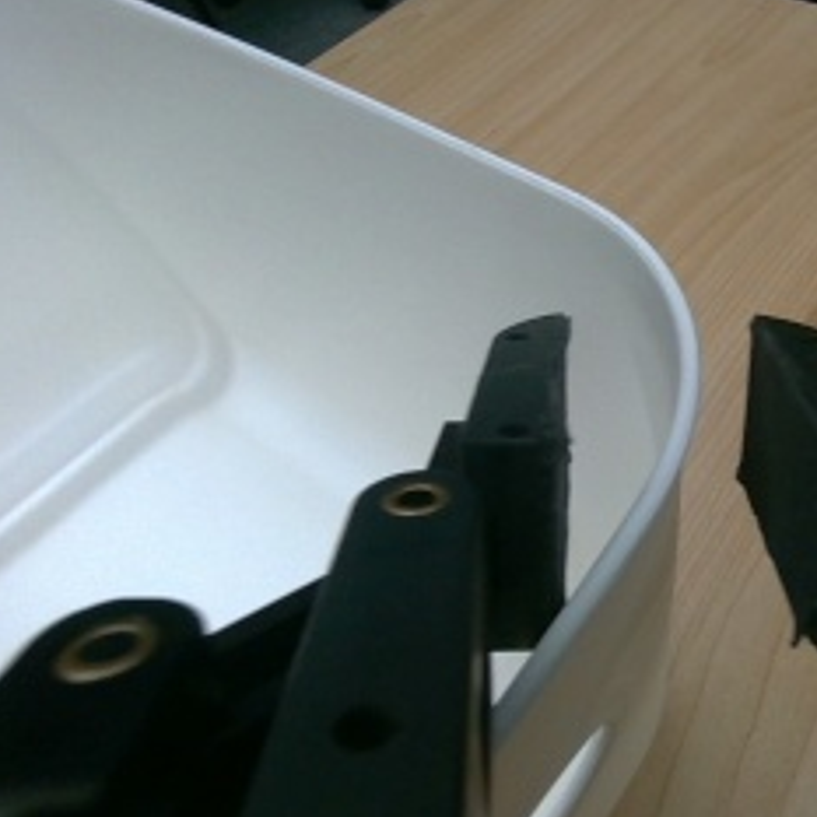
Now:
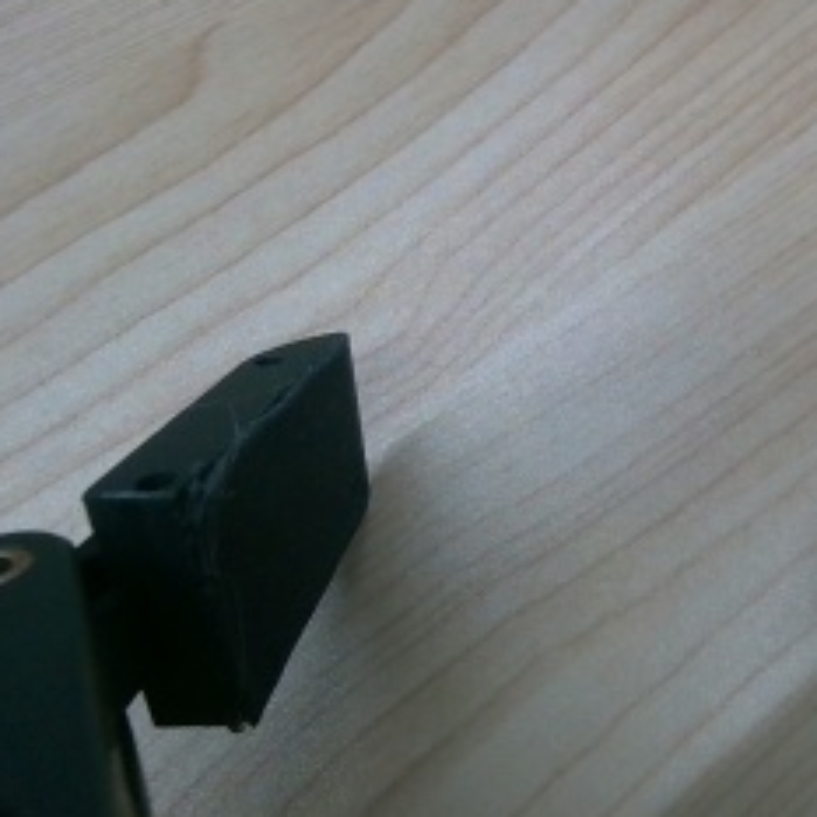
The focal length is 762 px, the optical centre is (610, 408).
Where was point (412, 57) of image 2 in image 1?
out of view
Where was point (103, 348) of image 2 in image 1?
out of view
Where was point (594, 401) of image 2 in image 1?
out of view
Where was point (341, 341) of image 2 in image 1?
on the gripper
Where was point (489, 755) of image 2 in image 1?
out of view
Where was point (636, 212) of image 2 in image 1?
out of view
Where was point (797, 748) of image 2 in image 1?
out of view
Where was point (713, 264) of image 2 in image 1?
out of view
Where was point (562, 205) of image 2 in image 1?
out of view
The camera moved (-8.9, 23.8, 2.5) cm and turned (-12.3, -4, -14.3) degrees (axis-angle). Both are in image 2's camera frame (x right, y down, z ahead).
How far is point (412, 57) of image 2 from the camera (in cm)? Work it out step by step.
Match in image 1: out of view, so can't triangulate
Estimated depth ~ 13.3 cm
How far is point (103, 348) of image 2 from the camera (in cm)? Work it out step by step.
Match in image 1: out of view, so can't triangulate
Estimated depth ~ 11.0 cm
